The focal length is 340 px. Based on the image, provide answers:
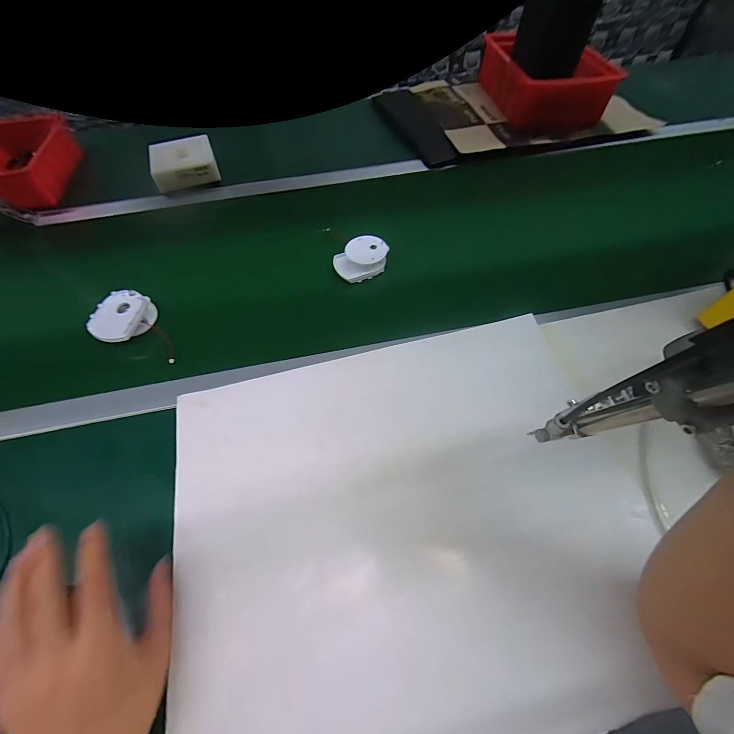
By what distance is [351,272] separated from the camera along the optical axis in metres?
0.528

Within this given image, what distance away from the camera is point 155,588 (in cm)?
30.3

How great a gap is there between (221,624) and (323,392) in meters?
0.272

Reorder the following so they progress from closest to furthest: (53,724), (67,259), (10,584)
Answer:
1. (53,724)
2. (10,584)
3. (67,259)

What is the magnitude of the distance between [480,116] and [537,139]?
145mm

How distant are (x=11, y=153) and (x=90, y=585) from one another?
3.203 ft

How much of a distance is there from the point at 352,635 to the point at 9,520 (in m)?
0.377

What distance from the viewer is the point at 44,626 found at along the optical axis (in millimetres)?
236

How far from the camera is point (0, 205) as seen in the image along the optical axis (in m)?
0.605

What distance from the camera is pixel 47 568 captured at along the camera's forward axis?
26.0cm

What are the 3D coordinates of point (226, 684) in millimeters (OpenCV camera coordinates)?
(-128, 289, 308)

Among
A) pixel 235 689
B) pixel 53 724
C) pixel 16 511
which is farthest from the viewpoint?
pixel 16 511

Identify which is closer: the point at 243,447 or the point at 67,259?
the point at 243,447

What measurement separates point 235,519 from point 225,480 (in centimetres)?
4.5

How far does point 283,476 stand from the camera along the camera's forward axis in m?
0.430

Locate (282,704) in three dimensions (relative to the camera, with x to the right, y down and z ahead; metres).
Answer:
(-0.080, 0.317, 0.318)

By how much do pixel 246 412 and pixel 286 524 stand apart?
148 mm

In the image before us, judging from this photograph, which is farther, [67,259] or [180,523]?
[67,259]

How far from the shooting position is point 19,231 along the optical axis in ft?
2.071

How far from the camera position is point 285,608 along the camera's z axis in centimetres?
36.6

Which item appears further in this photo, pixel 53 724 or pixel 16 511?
pixel 16 511

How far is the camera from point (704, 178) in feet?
2.395

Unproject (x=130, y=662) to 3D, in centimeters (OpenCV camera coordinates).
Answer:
(-17.2, 21.5, 24.6)
